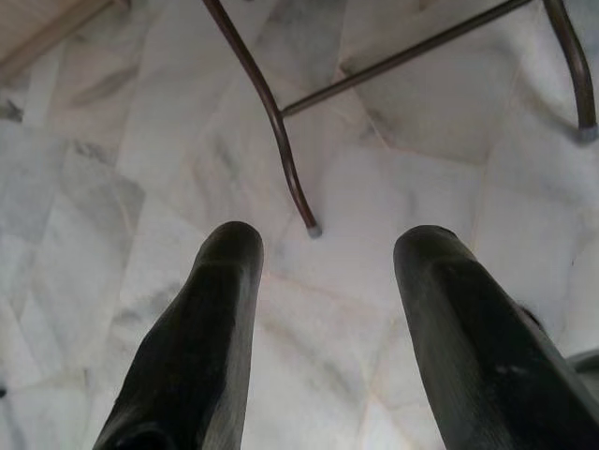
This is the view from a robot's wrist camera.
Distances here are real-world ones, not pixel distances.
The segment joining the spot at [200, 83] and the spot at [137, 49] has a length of 9 in.
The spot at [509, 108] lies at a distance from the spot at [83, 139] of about 37 in.
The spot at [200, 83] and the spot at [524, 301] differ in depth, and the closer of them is the spot at [524, 301].
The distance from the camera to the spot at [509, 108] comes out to 24 in.
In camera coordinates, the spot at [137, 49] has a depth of 36 in.
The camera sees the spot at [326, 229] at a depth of 28 in.
